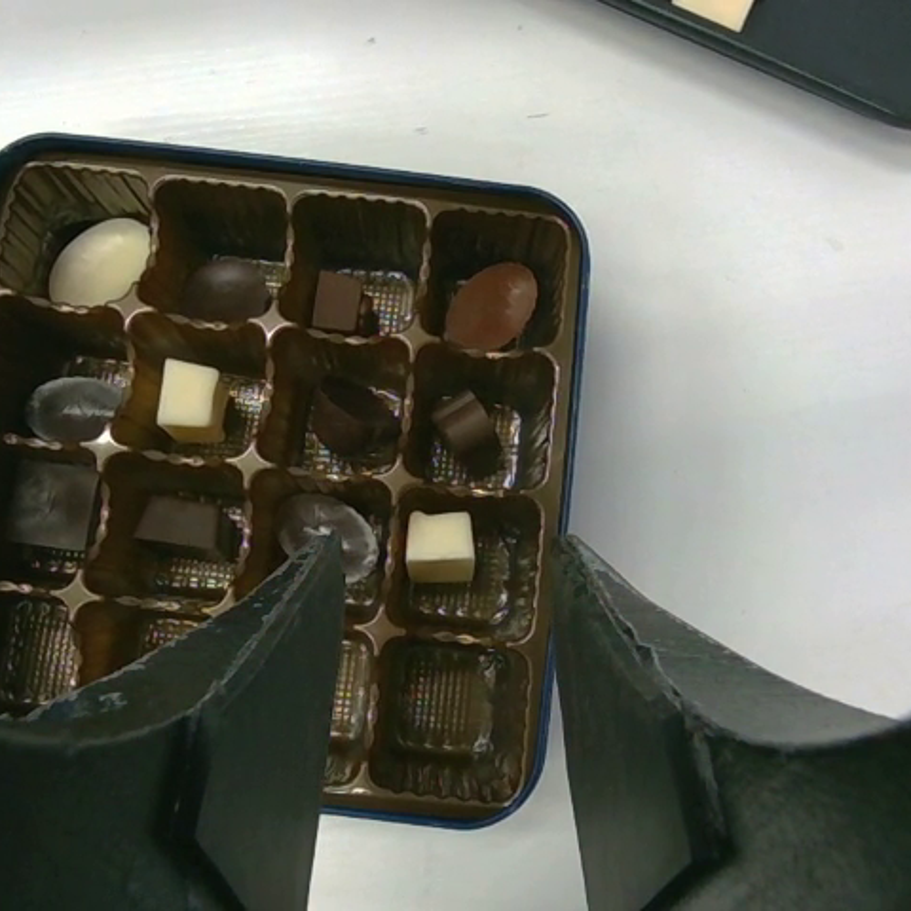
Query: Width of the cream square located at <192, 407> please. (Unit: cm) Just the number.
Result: 1.9
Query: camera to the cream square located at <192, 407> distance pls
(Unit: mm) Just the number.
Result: 252
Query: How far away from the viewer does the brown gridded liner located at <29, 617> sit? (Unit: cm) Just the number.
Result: 26.7
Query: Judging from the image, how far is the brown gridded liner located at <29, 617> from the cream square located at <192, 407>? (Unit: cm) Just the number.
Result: 9.1
